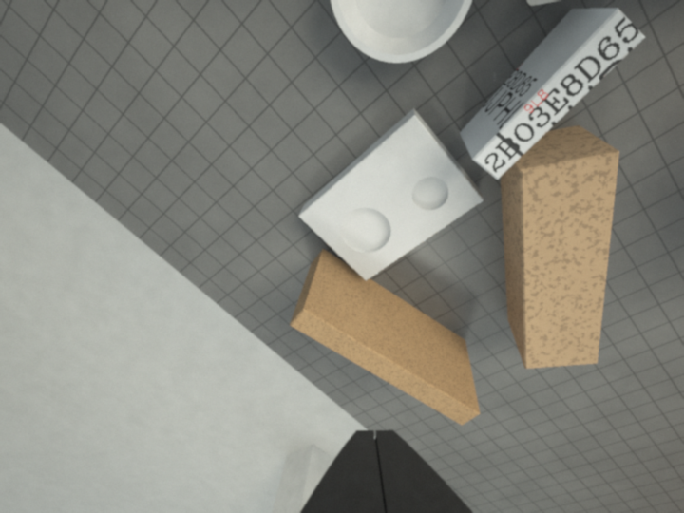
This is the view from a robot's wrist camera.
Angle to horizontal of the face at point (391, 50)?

~74 degrees

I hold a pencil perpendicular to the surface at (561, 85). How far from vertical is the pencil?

~0 degrees

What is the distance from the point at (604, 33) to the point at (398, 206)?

~0.108 m

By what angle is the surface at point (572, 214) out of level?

~0 degrees

